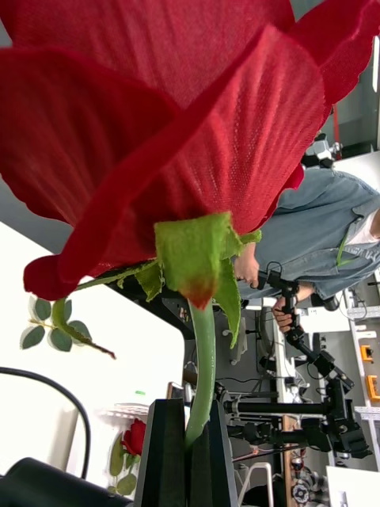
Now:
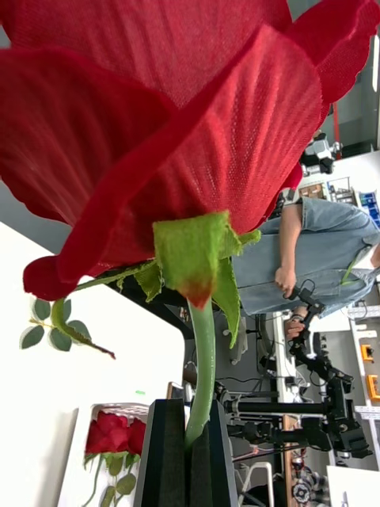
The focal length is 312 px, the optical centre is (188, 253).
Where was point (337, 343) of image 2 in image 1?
[337, 343]
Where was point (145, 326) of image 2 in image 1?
[145, 326]
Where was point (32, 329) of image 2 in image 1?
[33, 329]
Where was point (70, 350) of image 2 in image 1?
[70, 350]
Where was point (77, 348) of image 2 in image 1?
[78, 348]
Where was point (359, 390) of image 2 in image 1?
[358, 391]
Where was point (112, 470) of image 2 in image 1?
[112, 470]
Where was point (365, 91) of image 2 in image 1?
[365, 91]
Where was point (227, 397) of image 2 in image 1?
[227, 397]
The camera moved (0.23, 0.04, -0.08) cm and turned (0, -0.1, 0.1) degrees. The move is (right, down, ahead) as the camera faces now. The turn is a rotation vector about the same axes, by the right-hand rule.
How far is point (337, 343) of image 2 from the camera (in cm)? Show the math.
In image 1: (337, 343)
Lens distortion: small
Corrected for the turn = (337, 343) rotated by (0, 0.1, -0.1) degrees = (338, 343)
Parallax in x = 338 − 337 = 1 px, too small to triangulate
Depth ≈ 451.9 cm
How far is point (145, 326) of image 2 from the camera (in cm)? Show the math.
In image 1: (145, 326)
Lens distortion: small
Corrected for the turn = (145, 326) rotated by (0, 0.1, -0.1) degrees = (146, 326)
Parallax in x = 146 − 145 = 1 px, too small to triangulate
Depth ≈ 82.0 cm
